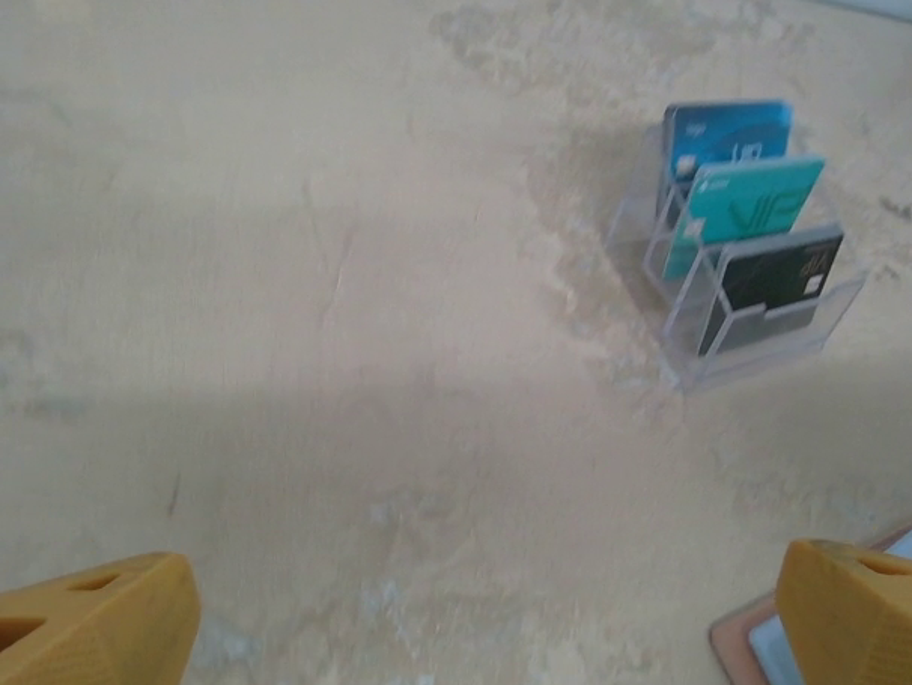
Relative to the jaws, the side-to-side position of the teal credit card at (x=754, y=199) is 0.14 m to the right.
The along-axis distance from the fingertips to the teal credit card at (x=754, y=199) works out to 0.23 m.
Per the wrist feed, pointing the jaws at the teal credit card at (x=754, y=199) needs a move up.
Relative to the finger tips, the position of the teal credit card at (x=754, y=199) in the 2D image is higher.
